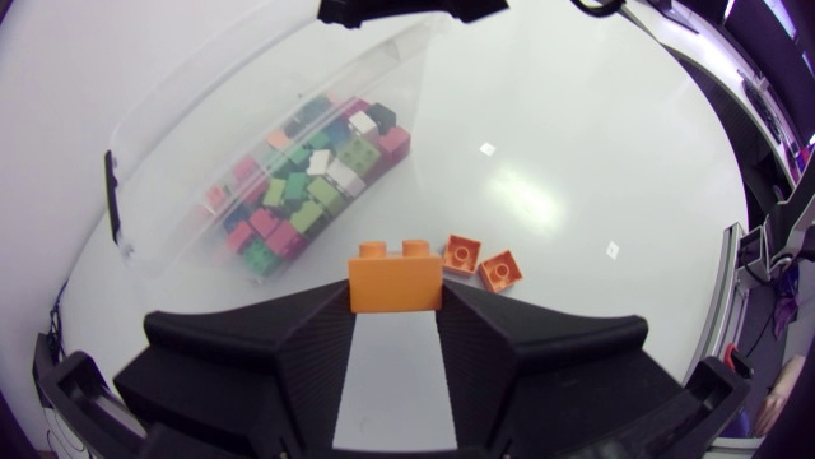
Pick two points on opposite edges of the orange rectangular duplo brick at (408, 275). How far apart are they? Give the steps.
Physical span ≈ 3.2 cm
Endpoints: (349, 279), (442, 274)
Apparent span = √((442 - 349)² + (279 - 274)²) = 93 px
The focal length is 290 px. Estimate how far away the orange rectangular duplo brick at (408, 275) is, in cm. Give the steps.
Depth = focal length · physical span / apparent span = 290 · 3.2 / 93 = 10.0 cm
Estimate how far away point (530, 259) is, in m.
0.27
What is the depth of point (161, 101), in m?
0.20
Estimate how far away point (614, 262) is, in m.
0.26
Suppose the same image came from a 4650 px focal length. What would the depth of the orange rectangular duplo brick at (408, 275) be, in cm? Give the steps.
Depth = focal length · physical span / apparent span = 4650 · 3.2 / 93 = 160.0 cm
